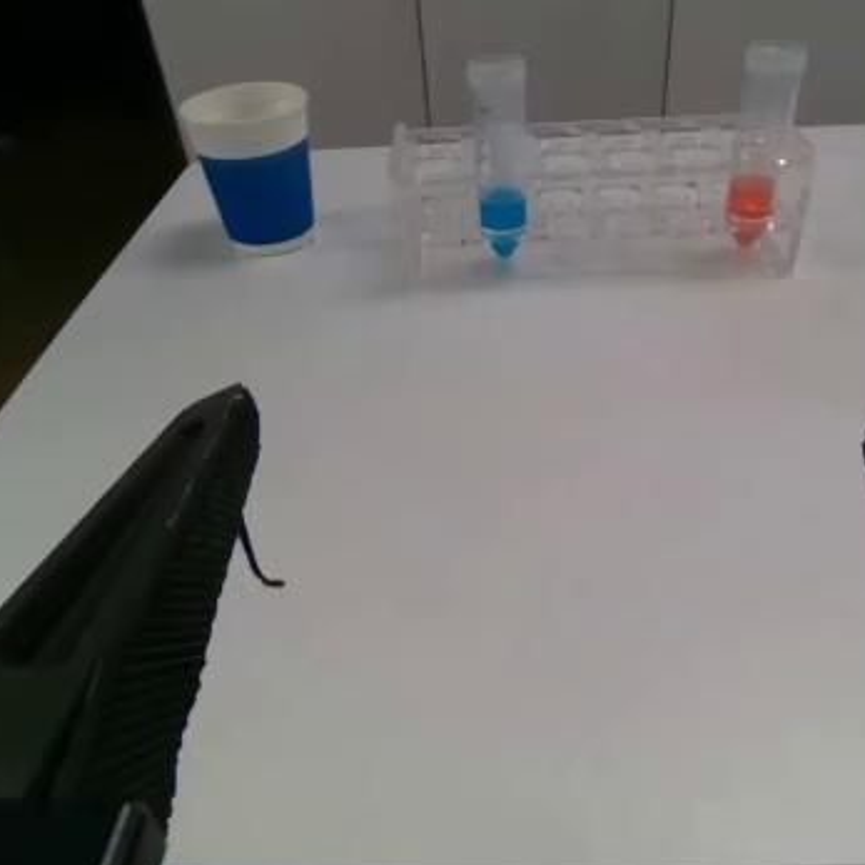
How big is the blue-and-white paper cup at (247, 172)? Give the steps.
Real size ≈ 10.7 cm
Edges: (243, 83), (251, 252)
Size in the image = √((251 - 243)² + (252 - 83)²) = 169 px
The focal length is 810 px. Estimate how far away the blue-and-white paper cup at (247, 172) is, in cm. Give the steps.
Distance from the camera = focal length · real size / size in the image = 810 · 10.7 / 169 = 51.3 cm
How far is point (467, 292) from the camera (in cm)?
48.6
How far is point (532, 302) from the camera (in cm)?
47.2
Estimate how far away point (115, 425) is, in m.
0.41
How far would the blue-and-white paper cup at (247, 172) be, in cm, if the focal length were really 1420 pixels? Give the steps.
Distance from the camera = focal length · real size / size in the image = 1420 · 10.7 / 169 = 89.9 cm
